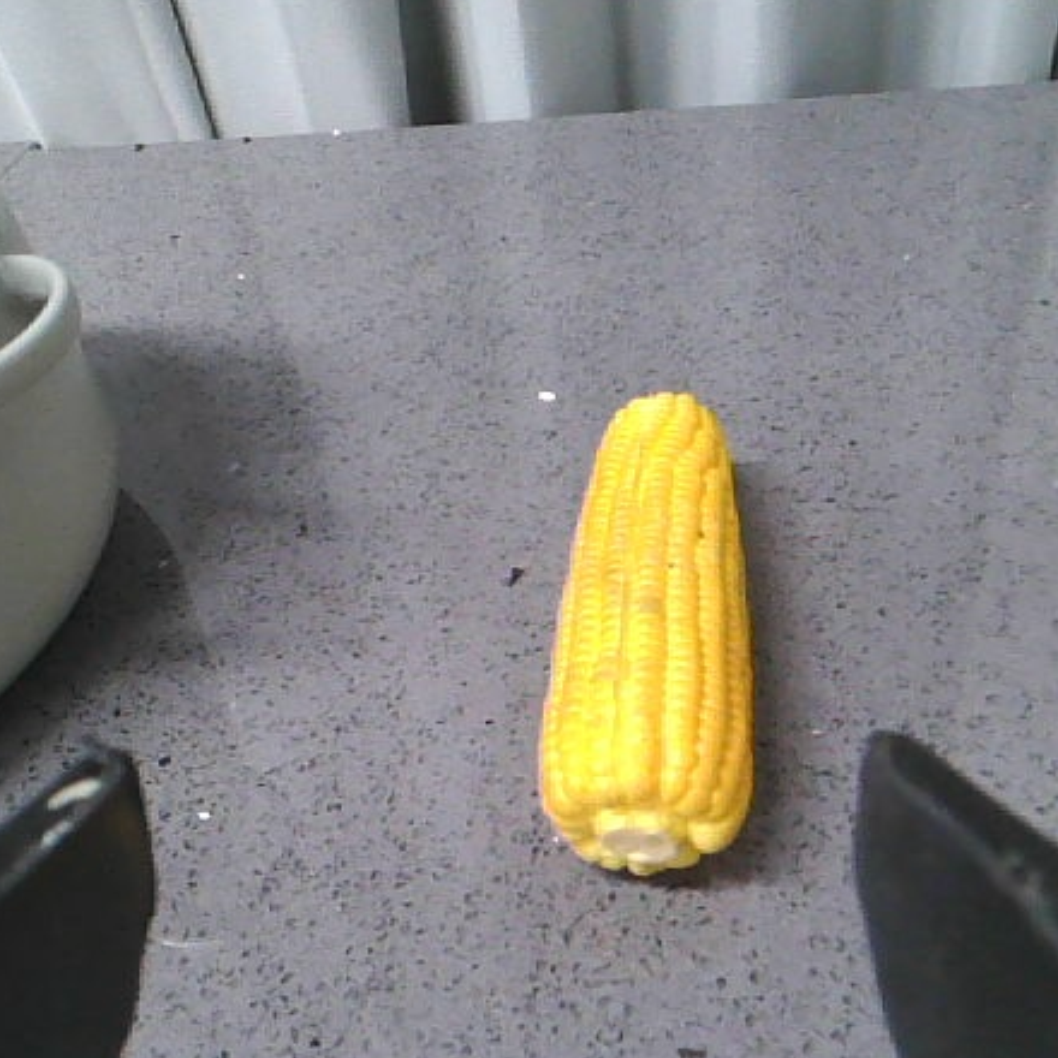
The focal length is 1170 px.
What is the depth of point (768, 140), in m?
0.59
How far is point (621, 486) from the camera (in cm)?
34.0
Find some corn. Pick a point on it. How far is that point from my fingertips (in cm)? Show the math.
Where the fingertips would meet: pixel (502, 820), depth ≈ 11.7 cm
Corn: pixel (648, 705), depth ≈ 27.5 cm
Forward = object depth - fingertip depth = 27.5 - 11.7 = 15.8 cm
Right of the fingertips ≈ 3.5 cm
Down from the fingertips ≈ 1.6 cm
Distance = sqrt(forward^2 + right^2 + down^2) = sqrt(15.8^2 + 3.5^2 + 1.6^2) = 16.3 cm
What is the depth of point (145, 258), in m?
0.57
